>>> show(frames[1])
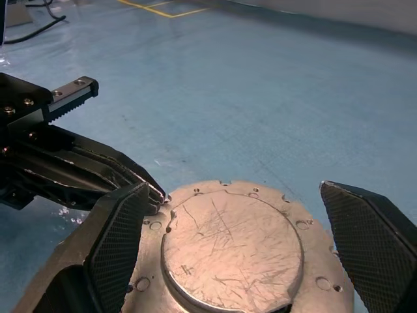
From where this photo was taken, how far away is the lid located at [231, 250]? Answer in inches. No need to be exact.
4 in
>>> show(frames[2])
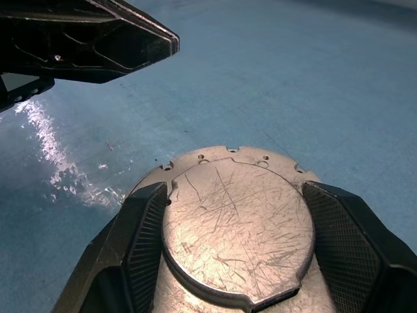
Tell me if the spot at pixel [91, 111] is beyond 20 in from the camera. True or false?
False
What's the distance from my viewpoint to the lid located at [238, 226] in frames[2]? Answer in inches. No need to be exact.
3 in
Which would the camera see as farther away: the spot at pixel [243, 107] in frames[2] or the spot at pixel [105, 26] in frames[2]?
The spot at pixel [243, 107] in frames[2]
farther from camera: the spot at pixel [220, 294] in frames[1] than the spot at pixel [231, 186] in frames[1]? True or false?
False
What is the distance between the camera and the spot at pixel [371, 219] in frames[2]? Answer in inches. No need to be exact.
3 in
